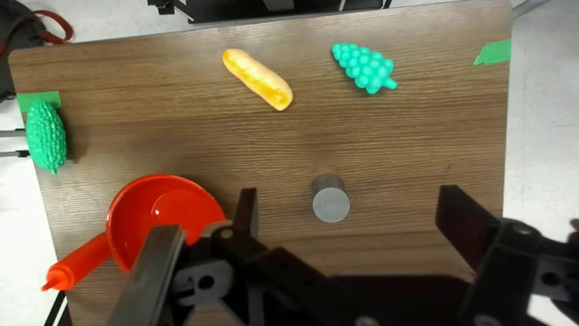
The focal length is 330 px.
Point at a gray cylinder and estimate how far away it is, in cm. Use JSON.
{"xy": [330, 204], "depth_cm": 38.5}
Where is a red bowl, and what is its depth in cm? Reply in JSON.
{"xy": [161, 199], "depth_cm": 45.9}
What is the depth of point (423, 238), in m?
0.451
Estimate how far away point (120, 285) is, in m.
0.500
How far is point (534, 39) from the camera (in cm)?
102.6
